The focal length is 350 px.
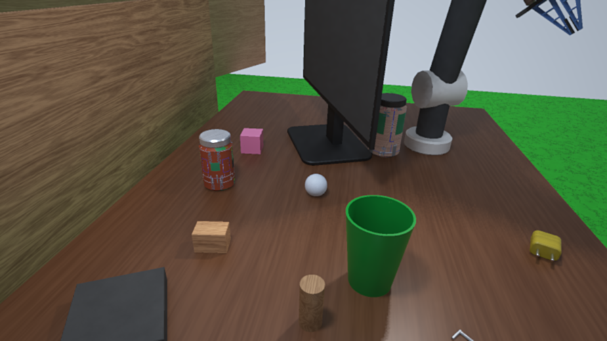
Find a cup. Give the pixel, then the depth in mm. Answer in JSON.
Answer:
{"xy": [375, 249], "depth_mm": 419}

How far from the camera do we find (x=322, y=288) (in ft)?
1.306

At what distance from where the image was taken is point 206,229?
53.0cm

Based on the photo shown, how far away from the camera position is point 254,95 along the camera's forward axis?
1.250m

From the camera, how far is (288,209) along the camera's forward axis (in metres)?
0.643

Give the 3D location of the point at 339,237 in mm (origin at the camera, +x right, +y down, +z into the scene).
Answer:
(58, 109, 578)

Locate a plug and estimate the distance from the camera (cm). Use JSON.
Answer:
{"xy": [545, 245], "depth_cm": 53.8}

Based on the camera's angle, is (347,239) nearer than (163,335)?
No

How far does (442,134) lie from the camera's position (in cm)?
86.5

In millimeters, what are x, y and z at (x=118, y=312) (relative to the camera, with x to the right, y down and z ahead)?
(-213, 164, 409)

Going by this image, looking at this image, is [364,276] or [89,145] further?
[89,145]

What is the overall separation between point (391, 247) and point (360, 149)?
18.03 inches

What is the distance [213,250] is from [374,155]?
18.28 inches

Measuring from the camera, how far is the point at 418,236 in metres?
0.586

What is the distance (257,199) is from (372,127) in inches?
9.88

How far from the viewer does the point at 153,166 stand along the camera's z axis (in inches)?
37.57

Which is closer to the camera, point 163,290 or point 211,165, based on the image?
point 163,290

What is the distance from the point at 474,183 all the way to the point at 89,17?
83.7 centimetres

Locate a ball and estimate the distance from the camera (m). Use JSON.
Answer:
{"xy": [316, 185], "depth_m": 0.658}

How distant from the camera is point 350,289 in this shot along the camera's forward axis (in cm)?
48.1

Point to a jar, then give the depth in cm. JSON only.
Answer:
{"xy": [390, 125], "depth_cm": 79.6}
